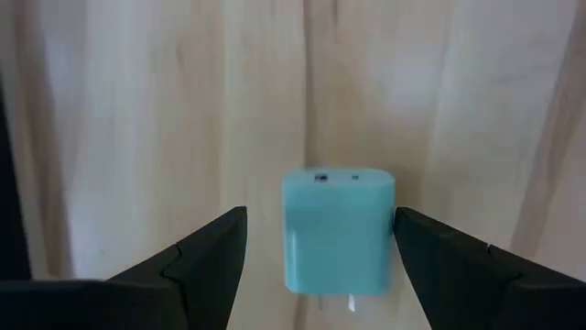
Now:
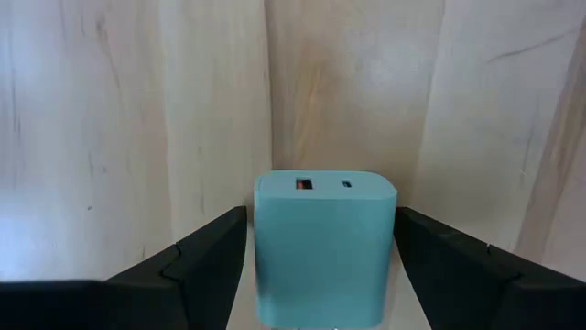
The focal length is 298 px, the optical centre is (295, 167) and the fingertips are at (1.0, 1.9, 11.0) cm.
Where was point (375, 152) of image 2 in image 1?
[390, 157]
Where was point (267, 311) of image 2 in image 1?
[294, 280]
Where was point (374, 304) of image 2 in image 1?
[378, 276]
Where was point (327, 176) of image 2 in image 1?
[343, 172]
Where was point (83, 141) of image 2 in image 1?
[157, 147]
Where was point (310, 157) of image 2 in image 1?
[337, 159]
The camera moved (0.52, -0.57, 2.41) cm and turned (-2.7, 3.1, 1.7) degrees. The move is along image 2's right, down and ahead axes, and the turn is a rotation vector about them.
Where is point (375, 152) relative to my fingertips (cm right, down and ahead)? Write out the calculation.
In image 1: (390, 157)
Lens distortion: small
Corrected for the turn = (390, 157) rotated by (2.7, -3.1, -1.7) degrees = (372, 141)
Disparity in y = 141 - 152 = -11 px
Pixels from centre = 141 - 167 = -26 px
Depth = (focal length · move down - pixels from centre · move ahead) / disparity = (298 · (-0.57) - (-26) · 2.41) / (-11) = (-169.86 - (-62.66)) / (-11) = -107.2 / (-11) = 9.7 cm
Right of the camera = (x - centre x) · depth / focal length = (375 - 295) · 9.7 / 298 = 2.6 cm
Down from the camera = (y - centre y) · depth / focal length = (152 - 167) · 9.7 / 298 = -0.5 cm
From the fingertips = (right, down, depth) - fingertips = (2.6, -0.5, 9.7) - (1.0, 1.9, 11.0) = (1.6, -2.4, -1.3) cm
Between the fingers? no
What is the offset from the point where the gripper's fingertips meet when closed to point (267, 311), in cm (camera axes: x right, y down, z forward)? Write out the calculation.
In image 1: (294, 280)
Lens distortion: small
Corrected for the turn = (294, 280) rotated by (2.7, -3.1, -1.7) degrees = (281, 265)
Disparity in y = 265 - 311 = -46 px
Pixels from centre = 265 - 167 = 98 px
Depth = (focal length · move down - pixels from centre · move ahead) / disparity = (298 · (-0.57) - 98 · 2.41) / (-46) = (-169.86 - 236.18) / (-46) = -406.04 / (-46) = 8.8 cm
Right of the camera = (x - centre x) · depth / focal length = (267 - 295) · 8.8 / 298 = -0.8 cm
Down from the camera = (y - centre y) · depth / focal length = (311 - 167) · 8.8 / 298 = 4.3 cm
From the fingertips = (right, down, depth) - fingertips = (-0.8, 4.3, 8.8) - (1.0, 1.9, 11.0) = (-1.8, 2.4, -2.2) cm
Between the fingers? maybe
